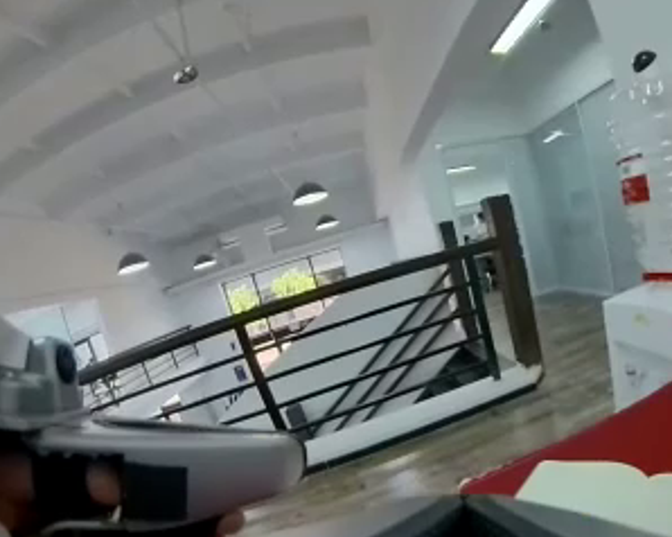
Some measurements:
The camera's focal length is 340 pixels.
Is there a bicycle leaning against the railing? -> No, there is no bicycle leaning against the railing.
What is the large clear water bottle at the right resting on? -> The large clear water bottle is on top of a white water dispenser.
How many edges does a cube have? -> A cube has twelve edges.
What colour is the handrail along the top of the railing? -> Dark brown or black
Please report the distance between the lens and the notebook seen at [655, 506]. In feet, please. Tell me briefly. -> 0.6 feet or so.
